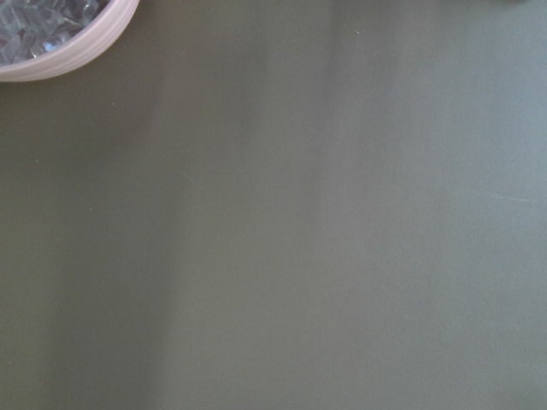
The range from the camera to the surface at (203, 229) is 33.2 cm.
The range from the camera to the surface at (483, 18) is 35.1 cm.
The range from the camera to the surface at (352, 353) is 33.9 cm.
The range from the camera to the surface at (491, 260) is 34.9 cm.
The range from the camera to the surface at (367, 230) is 34.2 cm.
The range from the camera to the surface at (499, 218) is 35.0 cm.
